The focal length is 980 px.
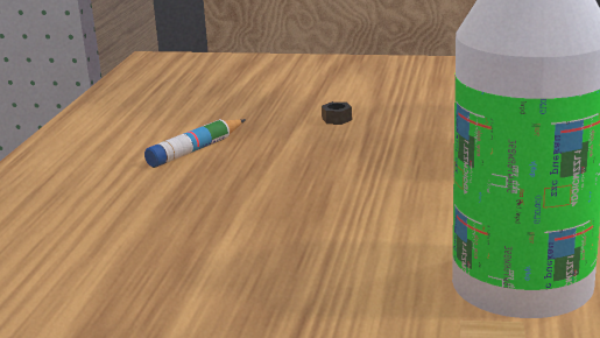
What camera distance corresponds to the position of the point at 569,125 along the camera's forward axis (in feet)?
1.336

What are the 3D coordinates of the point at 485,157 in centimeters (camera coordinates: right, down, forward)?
(8.1, -0.5, 42.3)

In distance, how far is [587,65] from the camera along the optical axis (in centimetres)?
40.0

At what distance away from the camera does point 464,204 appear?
444 millimetres

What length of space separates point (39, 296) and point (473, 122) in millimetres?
230

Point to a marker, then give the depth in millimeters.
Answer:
(190, 141), 644 millimeters

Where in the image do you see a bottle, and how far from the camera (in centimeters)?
[530, 126], 40.7 centimeters

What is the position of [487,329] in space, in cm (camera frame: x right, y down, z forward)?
(7.6, 6.5, 39.1)

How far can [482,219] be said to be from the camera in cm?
43.5

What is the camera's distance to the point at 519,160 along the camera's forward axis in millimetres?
415

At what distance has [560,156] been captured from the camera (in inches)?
16.24

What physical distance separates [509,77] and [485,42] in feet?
0.060

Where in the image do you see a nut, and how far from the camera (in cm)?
[337, 113], 68.5 cm

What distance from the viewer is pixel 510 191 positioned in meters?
0.422

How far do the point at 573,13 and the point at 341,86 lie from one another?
376 mm

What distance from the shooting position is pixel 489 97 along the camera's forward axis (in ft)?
1.349

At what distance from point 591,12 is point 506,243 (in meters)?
0.107
